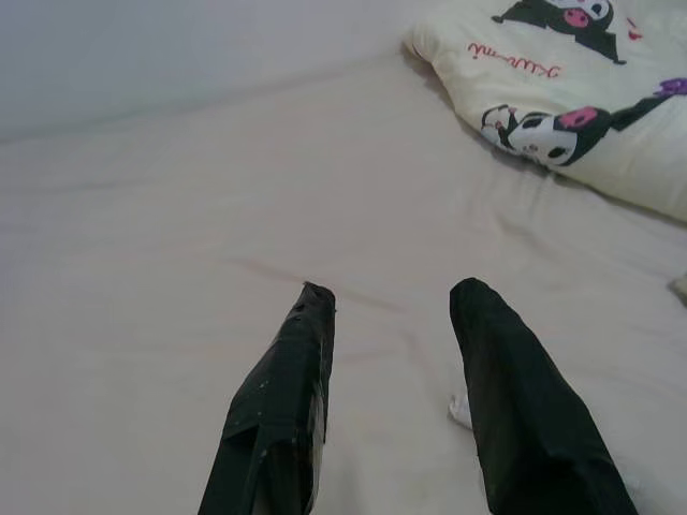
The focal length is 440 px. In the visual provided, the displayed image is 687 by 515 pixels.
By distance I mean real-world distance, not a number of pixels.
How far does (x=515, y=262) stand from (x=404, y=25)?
580mm

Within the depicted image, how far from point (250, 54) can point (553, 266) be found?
2.128 ft

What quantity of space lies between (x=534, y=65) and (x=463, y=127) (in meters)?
0.147

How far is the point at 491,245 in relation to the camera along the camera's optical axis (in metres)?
0.519

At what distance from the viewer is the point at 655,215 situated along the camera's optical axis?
0.523 m

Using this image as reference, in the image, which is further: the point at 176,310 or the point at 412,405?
the point at 176,310

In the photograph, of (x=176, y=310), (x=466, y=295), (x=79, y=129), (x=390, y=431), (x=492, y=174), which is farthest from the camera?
(x=79, y=129)

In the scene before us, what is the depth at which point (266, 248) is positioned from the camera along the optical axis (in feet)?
1.794

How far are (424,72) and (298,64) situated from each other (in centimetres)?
24.0

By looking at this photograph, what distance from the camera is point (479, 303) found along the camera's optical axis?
0.311ft

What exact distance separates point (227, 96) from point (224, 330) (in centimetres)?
53.6

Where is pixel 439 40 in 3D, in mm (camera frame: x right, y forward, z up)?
(157, 733, 361)

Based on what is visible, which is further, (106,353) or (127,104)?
(127,104)

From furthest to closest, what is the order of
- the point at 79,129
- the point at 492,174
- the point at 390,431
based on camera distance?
the point at 79,129 > the point at 492,174 > the point at 390,431

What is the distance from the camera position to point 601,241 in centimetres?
50.6

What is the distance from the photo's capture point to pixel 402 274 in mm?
502

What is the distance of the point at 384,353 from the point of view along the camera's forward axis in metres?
0.436

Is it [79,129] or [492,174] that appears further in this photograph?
[79,129]

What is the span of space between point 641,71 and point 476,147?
0.931ft

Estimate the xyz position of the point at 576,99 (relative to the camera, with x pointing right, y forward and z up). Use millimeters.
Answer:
(328, 619, 222)

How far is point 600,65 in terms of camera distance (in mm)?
682

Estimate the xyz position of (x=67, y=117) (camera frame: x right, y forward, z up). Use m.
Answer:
(-0.516, 0.809, 0.256)

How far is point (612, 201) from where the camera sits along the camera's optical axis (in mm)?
546
